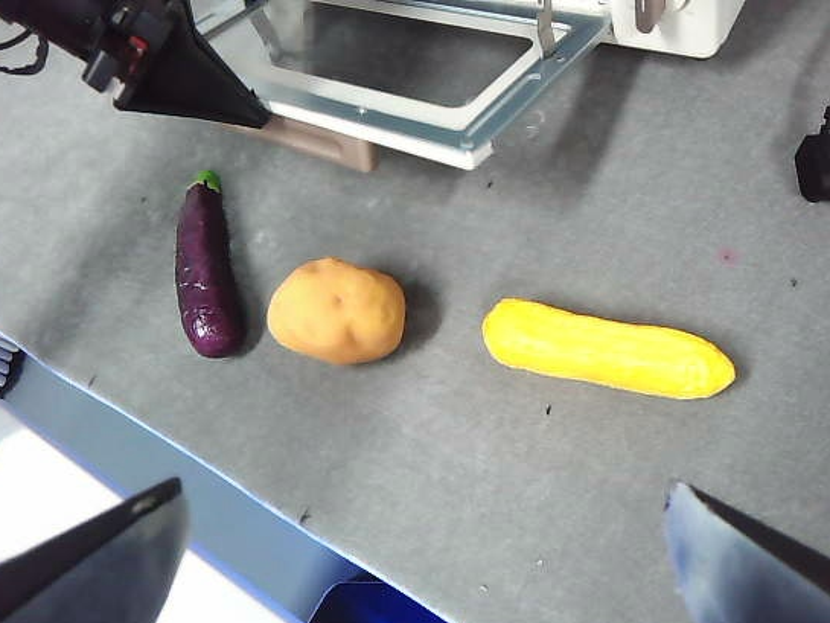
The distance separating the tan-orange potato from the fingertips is 27.9 cm.
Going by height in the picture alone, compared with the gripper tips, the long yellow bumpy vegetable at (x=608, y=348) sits higher.
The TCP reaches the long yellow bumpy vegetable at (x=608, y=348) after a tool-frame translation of 9.4 cm to the right, 4.9 cm down and 22.0 cm forward.
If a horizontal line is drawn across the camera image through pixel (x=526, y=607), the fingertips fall above it.
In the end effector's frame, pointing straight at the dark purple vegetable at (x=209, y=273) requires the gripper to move down.
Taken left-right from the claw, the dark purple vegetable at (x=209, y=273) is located 15.1 cm to the left.
